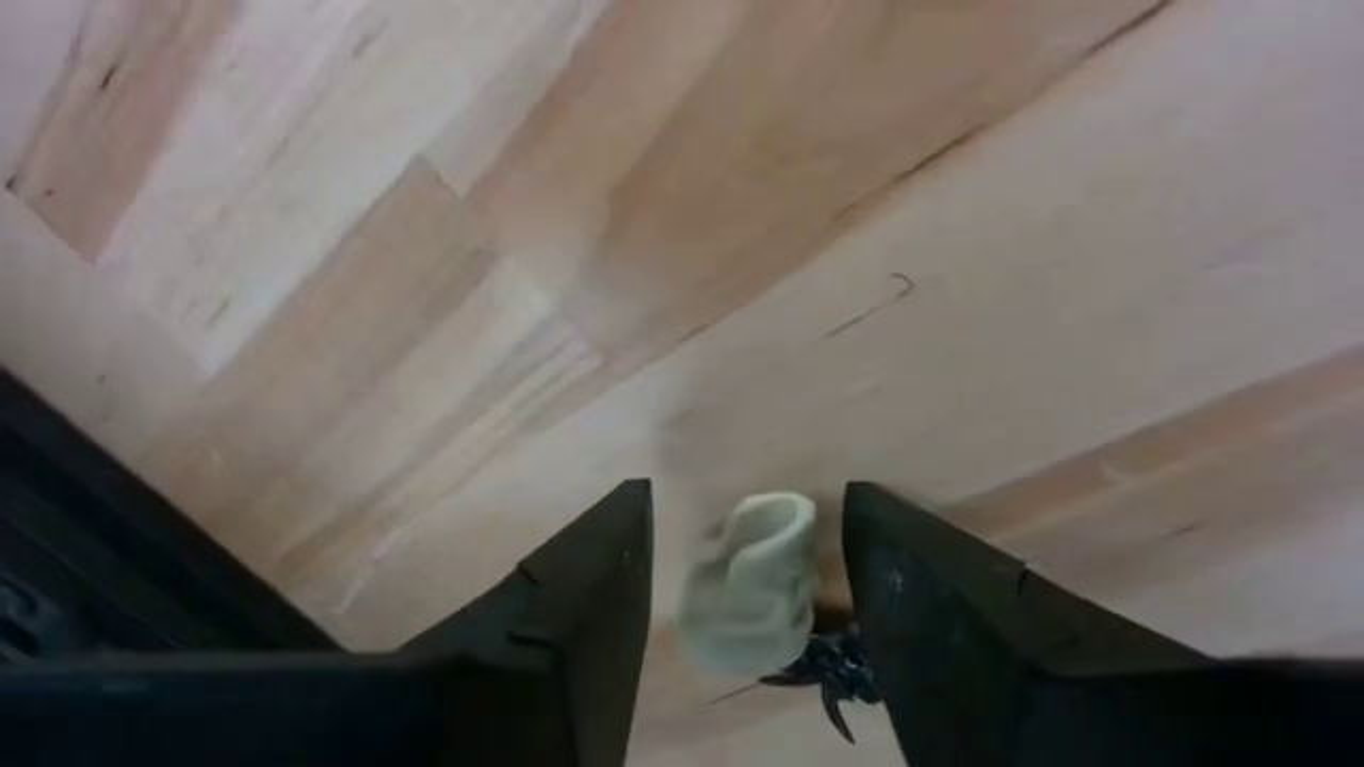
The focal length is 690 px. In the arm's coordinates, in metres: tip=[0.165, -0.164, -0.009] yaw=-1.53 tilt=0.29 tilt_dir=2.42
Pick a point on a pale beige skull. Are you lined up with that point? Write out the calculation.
Pale beige skull: at (751, 580)
Going straight down, the gripper lands at: (752, 505)
Error right in the image ≈ 0.002 m
Error up in the image ≈ -0.009 m
Image right, in the arm's axes = (cos(yaw), sin(yaw)) = (cos(-1.53), sin(-1.53)) = (0.041, -0.999)
Image up, in the arm's axes = (-sin(yaw), cos(yaw)) = (0.999, 0.041)
Move = error right × image right + error up × image up = 0.002 × (0.041, -0.999) + (-0.009) × (0.999, 0.041) = (-0.009, -0.002) m
Target = tip + move = (0.165, -0.164) + (-0.009, -0.002) = (0.156, -0.166) m
Distance to move = √((-0.009)² + (-0.002)²) = 0.009 m
Lined up (within 0.02 m)? 0.009 < 0.02, so yes
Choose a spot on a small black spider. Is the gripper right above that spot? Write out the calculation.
Small black spider: at (836, 665)
Going straight down, the gripper lands at: (752, 505)
Error right in the image ≈ 0.017 m
Error up in the image ≈ -0.032 m
Image right, in the arm's axes = (cos(yaw), sin(yaw)) = (cos(-1.53), sin(-1.53)) = (0.041, -0.999)
Image up, in the arm's axes = (-sin(yaw), cos(yaw)) = (0.999, 0.041)
Move = error right × image right + error up × image up = 0.017 × (0.041, -0.999) + (-0.032) × (0.999, 0.041) = (-0.031, -0.018) m
Target = tip + move = (0.165, -0.164) + (-0.031, -0.018) = (0.134, -0.182) m
Distance to move = √((-0.031)² + (-0.018)²) = 0.036 m
Lined up (within 0.02 m)? 0.036 ≥ 0.02, so no
